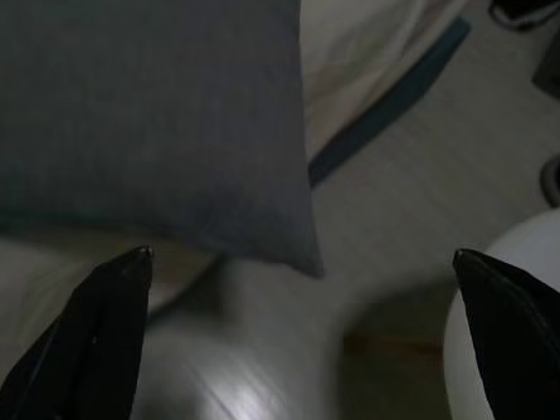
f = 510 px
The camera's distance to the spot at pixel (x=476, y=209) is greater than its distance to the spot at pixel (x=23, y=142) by 0.681 meters.
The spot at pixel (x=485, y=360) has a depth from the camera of 0.101 meters.
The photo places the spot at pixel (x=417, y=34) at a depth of 0.629 meters.
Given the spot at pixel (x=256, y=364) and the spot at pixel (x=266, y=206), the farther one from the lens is the spot at pixel (x=256, y=364).
